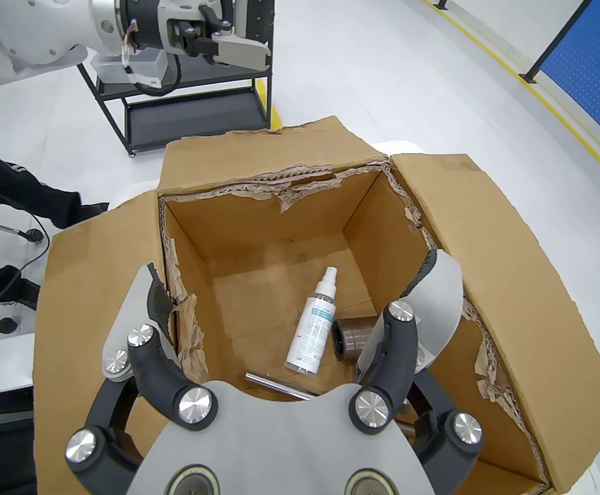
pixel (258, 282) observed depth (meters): 0.34
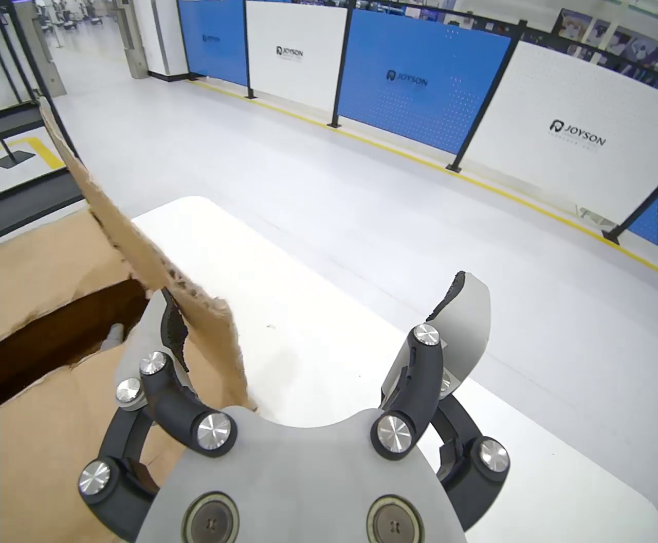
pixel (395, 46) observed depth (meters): 2.09
